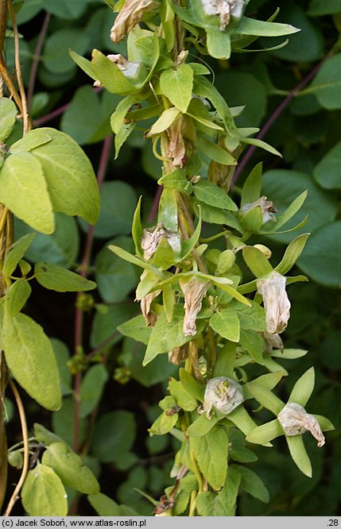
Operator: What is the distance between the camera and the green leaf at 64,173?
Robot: 38.2 centimeters
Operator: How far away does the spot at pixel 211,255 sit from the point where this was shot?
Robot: 41.6 centimeters
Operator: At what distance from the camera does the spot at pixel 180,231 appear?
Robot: 39.9 centimeters
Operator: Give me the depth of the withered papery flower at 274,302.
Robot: 38.9 centimeters
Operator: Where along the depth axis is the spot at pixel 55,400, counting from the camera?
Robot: 41.5 centimeters
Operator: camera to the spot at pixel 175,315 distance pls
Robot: 40.1 centimeters
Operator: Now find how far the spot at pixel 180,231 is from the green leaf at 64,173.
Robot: 5.2 centimeters
